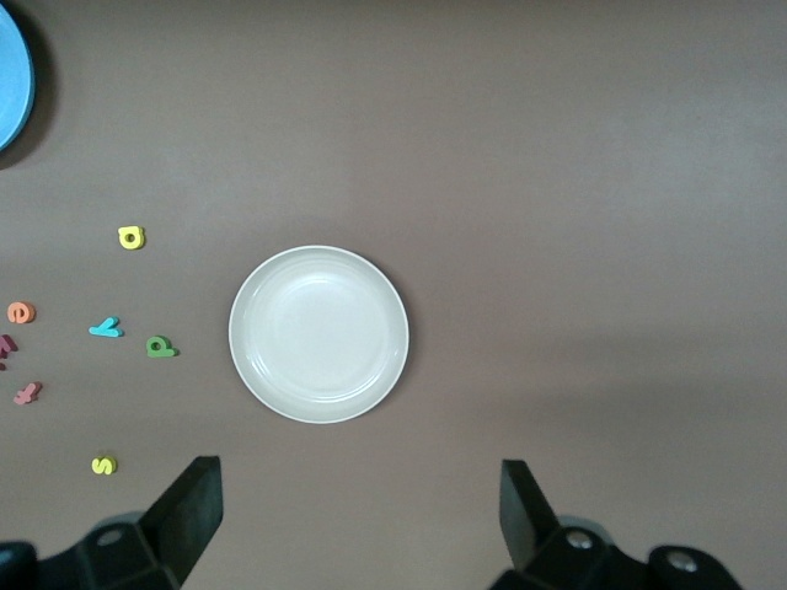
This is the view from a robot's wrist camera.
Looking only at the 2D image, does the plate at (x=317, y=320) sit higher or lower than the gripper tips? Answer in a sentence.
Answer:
In the 2D image, the plate at (x=317, y=320) appears higher than the gripper tips.
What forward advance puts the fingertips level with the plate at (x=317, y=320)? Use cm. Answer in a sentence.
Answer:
In the gripper's forward direction, the gap from the tips to the plate at (x=317, y=320) measures 37.6 cm.
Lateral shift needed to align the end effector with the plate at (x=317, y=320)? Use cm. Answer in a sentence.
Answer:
The left/right displacement of the plate at (x=317, y=320) relative to the tool tip is 7.5 cm to the left.
